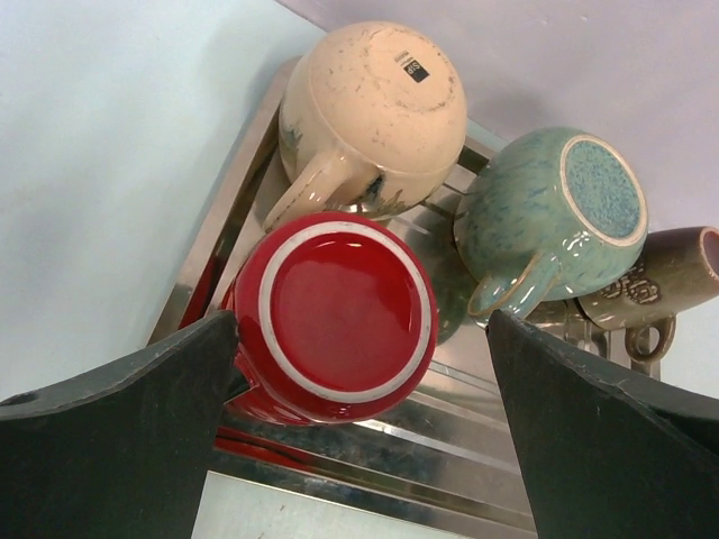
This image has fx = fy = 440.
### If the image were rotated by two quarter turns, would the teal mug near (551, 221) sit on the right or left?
Left

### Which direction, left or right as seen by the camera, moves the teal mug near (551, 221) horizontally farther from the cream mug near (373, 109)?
Right

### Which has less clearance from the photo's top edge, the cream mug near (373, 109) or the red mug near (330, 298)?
The cream mug

